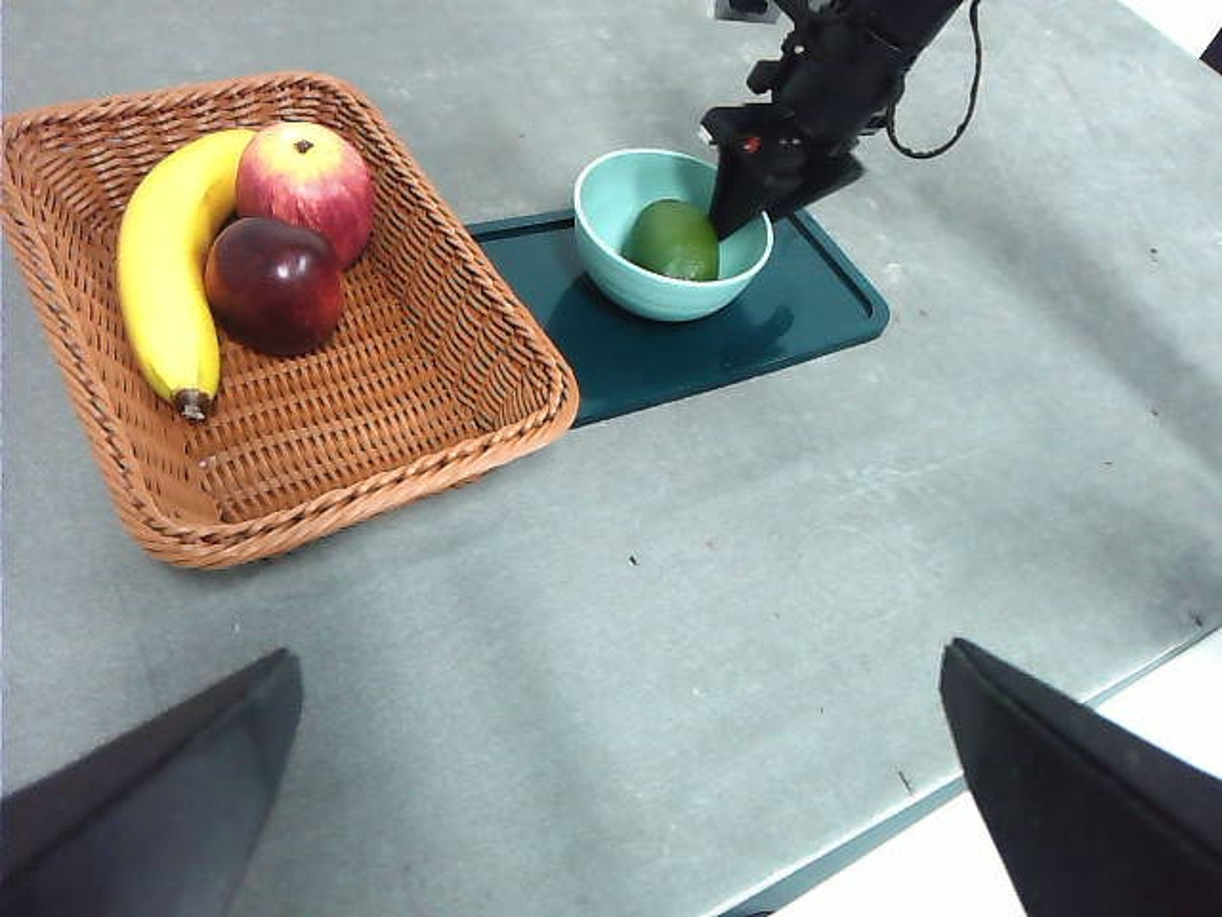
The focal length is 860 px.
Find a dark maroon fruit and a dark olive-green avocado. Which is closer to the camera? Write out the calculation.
Dark maroon fruit: pixel (273, 285), depth ~ 40.6 cm
Dark olive-green avocado: pixel (673, 237), depth ~ 50.8 cm
Comparison: 40.6 < 50.8
Answer: dark maroon fruit
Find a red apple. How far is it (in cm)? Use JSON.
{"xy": [302, 172], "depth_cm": 43.0}
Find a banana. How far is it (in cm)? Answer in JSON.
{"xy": [159, 268], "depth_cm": 40.7}
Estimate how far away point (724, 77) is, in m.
0.723
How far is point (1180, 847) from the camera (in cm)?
7.5
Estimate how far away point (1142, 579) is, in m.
0.494
